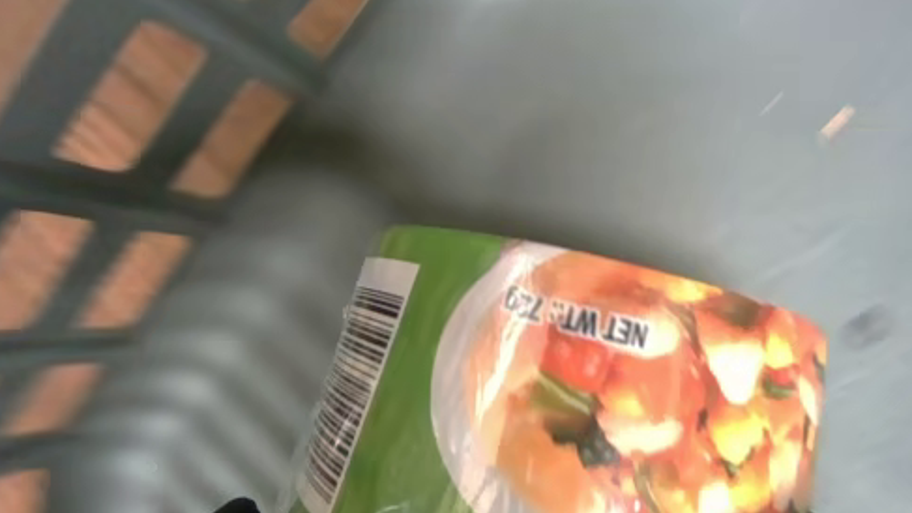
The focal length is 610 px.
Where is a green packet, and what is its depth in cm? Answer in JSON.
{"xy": [551, 487], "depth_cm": 6.2}
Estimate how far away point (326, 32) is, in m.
0.122
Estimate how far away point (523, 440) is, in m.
0.062
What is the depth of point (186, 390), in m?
0.153
